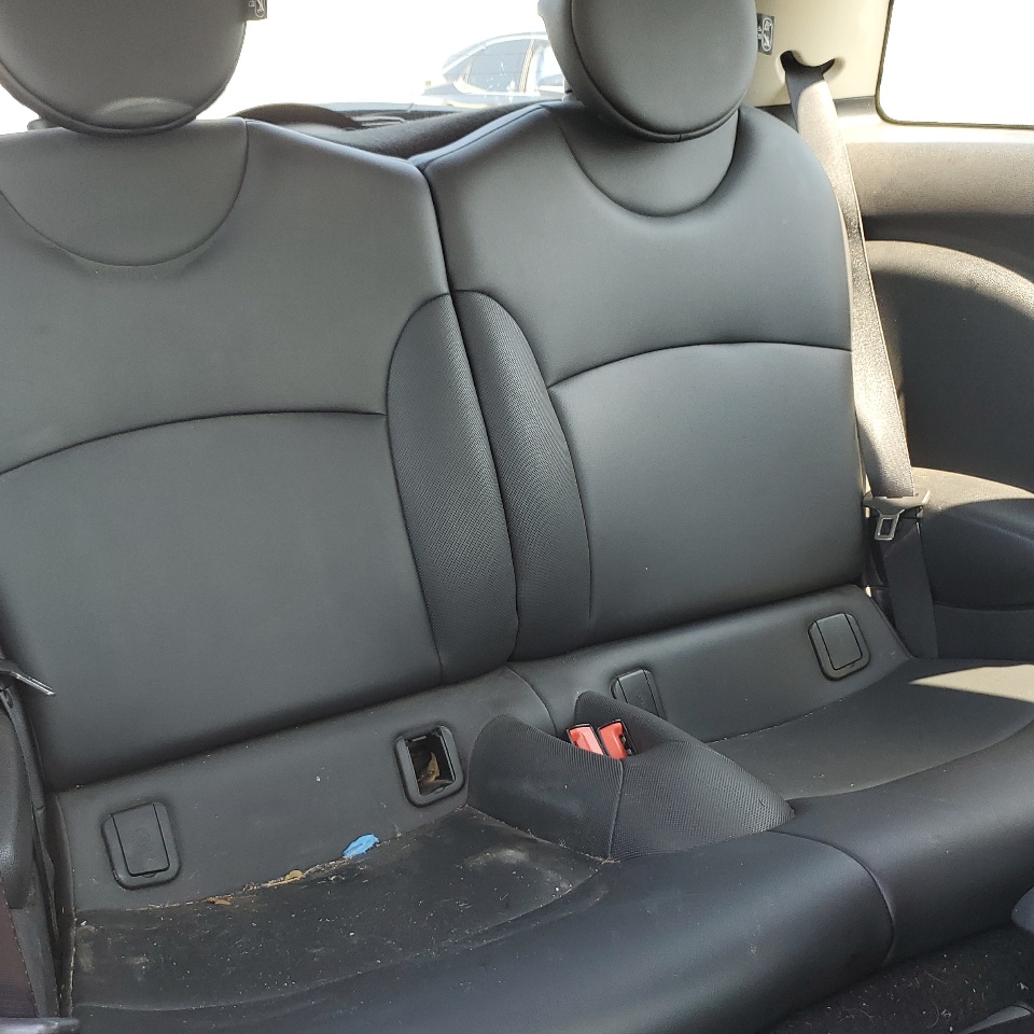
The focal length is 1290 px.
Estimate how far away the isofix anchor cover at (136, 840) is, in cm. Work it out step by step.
Edge pixels: (133, 806), (153, 884)
Physical span: about 6.9 cm
Apparent span = sqrt((153 - 133)^2 + (884 - 806)^2) = 81 px
Depth = focal length * physical span / apparent span = 1290 * 6.9 / 81 = 109.9 cm
